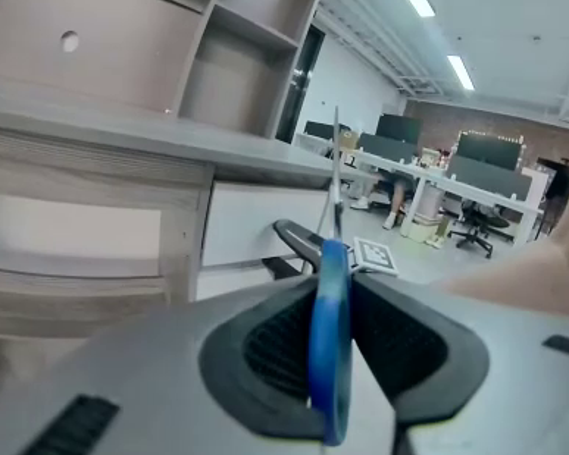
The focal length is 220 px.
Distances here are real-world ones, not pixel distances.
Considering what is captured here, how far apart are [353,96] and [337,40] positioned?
1.172 metres

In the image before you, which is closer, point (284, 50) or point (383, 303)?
point (383, 303)

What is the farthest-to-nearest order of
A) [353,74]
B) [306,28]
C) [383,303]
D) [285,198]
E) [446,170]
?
[353,74]
[446,170]
[306,28]
[285,198]
[383,303]

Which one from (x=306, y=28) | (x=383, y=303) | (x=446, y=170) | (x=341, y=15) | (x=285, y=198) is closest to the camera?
(x=383, y=303)

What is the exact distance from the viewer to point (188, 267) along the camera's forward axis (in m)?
0.316

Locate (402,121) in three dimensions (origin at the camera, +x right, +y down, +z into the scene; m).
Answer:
(1.340, -1.199, 2.106)

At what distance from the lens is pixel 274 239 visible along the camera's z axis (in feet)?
1.156

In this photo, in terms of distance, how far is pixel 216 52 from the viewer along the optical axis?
457 mm

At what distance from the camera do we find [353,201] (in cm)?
305.2

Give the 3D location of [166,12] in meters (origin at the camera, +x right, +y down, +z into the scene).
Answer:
(-0.311, -0.462, 0.350)

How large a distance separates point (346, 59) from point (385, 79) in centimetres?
127.3

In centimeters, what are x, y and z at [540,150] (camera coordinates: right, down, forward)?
(466.9, -110.7, 225.0)

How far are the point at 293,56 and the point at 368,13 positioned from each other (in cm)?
309.0

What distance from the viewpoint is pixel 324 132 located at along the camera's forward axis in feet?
10.251

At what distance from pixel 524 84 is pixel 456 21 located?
6.220 feet

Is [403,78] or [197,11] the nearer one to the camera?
[197,11]

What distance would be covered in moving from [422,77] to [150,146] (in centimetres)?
510.4

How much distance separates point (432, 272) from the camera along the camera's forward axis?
1605mm

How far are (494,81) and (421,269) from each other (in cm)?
385.7

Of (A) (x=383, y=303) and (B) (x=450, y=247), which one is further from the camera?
(B) (x=450, y=247)

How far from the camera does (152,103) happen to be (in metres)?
0.466

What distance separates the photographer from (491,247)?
206.0 centimetres

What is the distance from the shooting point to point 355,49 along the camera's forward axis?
318.6 centimetres
